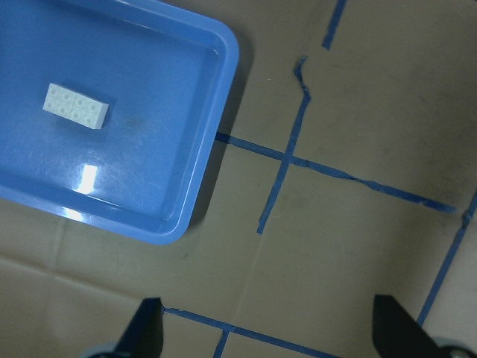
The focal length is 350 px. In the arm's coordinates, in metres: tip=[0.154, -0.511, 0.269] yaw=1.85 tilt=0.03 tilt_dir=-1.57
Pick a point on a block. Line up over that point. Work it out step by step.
Block: at (67, 104)
Spot straight below the gripper: (257, 203)
Gap right in the picture ≈ -0.217 m
Gap up in the picture ≈ 0.124 m
Picture right, in the arm's axes = (cos(yaw), sin(yaw)) = (cos(1.85), sin(1.85)) = (-0.276, 0.961)
Picture up, in the arm's axes = (-sin(yaw), cos(yaw)) = (-0.961, -0.276)
Move = gap right * picture right + gap up * picture up = -0.217 * (-0.276, 0.961) + 0.124 * (-0.961, -0.276) = (-0.059, -0.243) m
Goal = tip + move = (0.154, -0.511) + (-0.059, -0.243) = (0.095, -0.754) m
Distance to move = sqrt((-0.059)^2 + (-0.243)^2) = 0.250 m
Lined up before the move (within 0.02 m)? 0.250 >= 0.02, so no
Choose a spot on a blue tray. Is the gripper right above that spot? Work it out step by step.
Blue tray: at (156, 60)
Spot straight below the gripper: (257, 203)
Gap right in the picture ≈ -0.116 m
Gap up in the picture ≈ 0.174 m
Picture right, in the arm's axes = (cos(yaw), sin(yaw)) = (cos(1.85), sin(1.85)) = (-0.276, 0.961)
Picture up, in the arm's axes = (-sin(yaw), cos(yaw)) = (-0.961, -0.276)
Move = gap right * picture right + gap up * picture up = -0.116 * (-0.276, 0.961) + 0.174 * (-0.961, -0.276) = (-0.135, -0.160) m
Goal = tip + move = (0.154, -0.511) + (-0.135, -0.160) = (0.019, -0.671) m
Distance to move = sqrt((-0.135)^2 + (-0.160)^2) = 0.209 m
Lined up (within 0.02 m)? 0.209 >= 0.02, so no
